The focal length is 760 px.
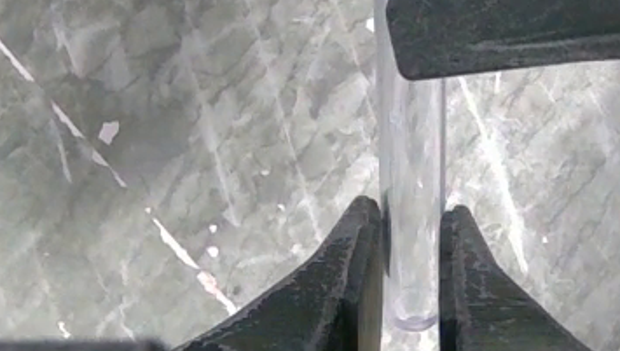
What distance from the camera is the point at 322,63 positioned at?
0.310 meters

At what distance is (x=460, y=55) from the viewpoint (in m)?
0.105

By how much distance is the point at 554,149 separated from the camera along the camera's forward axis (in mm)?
312

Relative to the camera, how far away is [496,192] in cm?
30.9

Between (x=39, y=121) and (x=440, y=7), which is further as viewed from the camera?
(x=39, y=121)

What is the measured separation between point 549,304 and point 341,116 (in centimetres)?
11.7

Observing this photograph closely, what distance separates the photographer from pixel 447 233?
12.5cm

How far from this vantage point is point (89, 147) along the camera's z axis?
304mm

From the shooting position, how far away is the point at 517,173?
310 mm

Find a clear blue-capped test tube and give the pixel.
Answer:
(413, 91)

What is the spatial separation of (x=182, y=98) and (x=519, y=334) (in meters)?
0.240

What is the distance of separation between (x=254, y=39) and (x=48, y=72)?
0.077 metres

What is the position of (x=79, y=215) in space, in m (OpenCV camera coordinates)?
(-0.084, 0.014, 0.302)

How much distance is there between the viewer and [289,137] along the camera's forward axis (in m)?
0.307

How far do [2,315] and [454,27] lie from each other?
0.244m

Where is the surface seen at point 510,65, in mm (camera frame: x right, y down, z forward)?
(28, -15, 103)
